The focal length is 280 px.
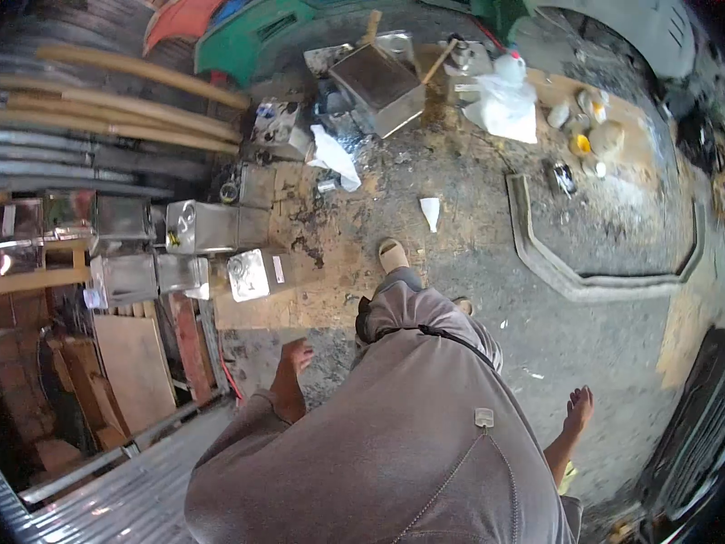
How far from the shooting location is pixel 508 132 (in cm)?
113.3

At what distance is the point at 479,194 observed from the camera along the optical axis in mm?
1268

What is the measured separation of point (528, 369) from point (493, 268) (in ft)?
2.00

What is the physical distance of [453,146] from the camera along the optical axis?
1273 millimetres

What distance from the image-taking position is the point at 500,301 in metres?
1.30

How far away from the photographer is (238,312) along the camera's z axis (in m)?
1.65

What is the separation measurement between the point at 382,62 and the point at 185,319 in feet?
5.83

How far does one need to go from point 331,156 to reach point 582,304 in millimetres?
1577

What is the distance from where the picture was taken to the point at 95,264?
83.3 cm

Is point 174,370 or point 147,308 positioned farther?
point 174,370

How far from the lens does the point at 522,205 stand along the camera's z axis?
1186 millimetres

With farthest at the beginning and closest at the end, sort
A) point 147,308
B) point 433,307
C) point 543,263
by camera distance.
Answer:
point 147,308, point 543,263, point 433,307

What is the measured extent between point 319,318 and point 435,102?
4.454 feet

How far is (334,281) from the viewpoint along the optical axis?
59.25 inches

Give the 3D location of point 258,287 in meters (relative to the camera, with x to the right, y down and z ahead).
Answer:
(-0.501, 0.075, 1.282)

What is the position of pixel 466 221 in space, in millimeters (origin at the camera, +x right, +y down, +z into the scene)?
(518, -249, 1298)

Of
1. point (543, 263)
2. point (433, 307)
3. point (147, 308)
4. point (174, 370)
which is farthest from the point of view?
point (174, 370)

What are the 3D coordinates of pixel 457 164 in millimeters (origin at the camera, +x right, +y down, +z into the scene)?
(485, -539, 1276)

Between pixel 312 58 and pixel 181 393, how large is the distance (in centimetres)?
206.9

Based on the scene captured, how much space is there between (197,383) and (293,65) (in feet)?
7.04

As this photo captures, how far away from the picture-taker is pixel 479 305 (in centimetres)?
132.7

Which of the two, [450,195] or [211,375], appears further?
[211,375]

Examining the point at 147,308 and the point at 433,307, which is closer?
the point at 433,307
